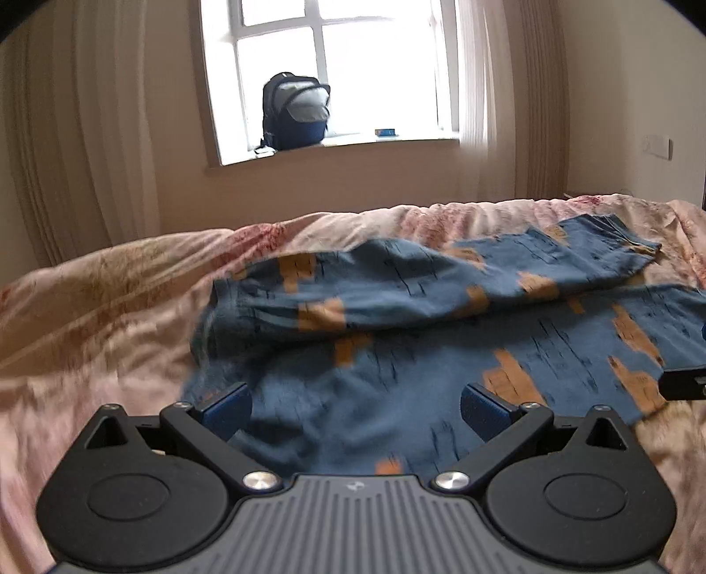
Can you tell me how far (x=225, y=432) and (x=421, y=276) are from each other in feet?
0.883

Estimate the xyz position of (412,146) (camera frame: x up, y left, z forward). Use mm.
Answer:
(825, -292, 1573)

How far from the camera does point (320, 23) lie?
1.731 meters

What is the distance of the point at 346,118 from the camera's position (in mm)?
2102

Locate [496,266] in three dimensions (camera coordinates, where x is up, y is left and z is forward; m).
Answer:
(0.043, -0.164, 0.361)

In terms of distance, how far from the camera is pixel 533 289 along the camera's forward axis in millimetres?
299

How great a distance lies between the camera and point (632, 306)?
0.915ft

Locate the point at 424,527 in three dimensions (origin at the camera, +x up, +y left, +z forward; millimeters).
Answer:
(-39, -12, 46)

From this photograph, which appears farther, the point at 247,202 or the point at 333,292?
the point at 247,202

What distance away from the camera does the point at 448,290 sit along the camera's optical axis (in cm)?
31.3

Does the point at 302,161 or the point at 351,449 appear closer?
the point at 351,449

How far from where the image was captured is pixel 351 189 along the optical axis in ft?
5.500

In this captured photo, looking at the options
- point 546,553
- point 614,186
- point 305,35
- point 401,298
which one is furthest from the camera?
point 305,35

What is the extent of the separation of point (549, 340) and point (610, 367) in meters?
0.066

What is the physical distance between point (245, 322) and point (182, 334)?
11.5 centimetres

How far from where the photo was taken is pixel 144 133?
4.178ft

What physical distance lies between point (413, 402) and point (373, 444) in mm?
48

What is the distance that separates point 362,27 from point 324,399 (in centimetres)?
258.7

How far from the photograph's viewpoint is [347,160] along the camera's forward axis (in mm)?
1601

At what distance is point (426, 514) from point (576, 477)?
0.034 metres

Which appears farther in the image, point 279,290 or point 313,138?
point 313,138

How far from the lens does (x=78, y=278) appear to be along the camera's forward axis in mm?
387

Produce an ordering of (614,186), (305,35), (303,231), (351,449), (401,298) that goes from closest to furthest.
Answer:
(351,449) < (401,298) < (303,231) < (614,186) < (305,35)
